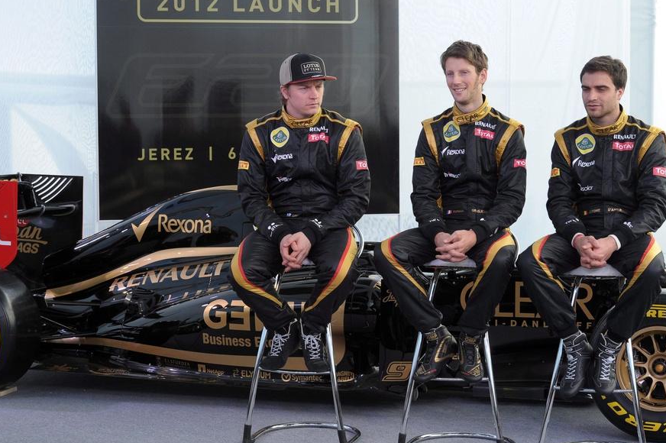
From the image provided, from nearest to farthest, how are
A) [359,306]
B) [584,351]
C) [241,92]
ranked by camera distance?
[584,351] < [359,306] < [241,92]

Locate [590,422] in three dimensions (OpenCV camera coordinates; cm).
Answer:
(96, 75, 301)

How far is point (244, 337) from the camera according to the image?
319cm

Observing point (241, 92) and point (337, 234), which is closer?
point (337, 234)

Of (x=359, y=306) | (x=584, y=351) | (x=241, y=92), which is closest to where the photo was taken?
(x=584, y=351)

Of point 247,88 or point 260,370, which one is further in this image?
point 247,88

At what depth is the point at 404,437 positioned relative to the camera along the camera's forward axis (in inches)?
104

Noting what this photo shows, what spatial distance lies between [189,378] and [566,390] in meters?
1.50

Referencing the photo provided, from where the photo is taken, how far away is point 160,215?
3606mm

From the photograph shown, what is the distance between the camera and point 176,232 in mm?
3588

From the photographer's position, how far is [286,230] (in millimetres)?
2818

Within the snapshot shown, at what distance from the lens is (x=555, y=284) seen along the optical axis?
2.63 metres

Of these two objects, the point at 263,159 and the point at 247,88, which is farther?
the point at 247,88

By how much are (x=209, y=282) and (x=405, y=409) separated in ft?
3.61

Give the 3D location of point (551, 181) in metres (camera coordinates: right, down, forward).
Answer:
(0.81, -0.15, 2.94)

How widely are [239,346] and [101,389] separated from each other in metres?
0.74

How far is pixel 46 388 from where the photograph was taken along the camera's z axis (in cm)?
355

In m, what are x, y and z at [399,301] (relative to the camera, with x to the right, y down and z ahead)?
(0.23, 0.27, 2.74)

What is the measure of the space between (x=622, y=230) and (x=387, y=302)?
36.4 inches

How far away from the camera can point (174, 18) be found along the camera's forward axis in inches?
188

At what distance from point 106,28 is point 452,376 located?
120 inches

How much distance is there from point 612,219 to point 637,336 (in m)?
0.42

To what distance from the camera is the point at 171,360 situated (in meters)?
3.30
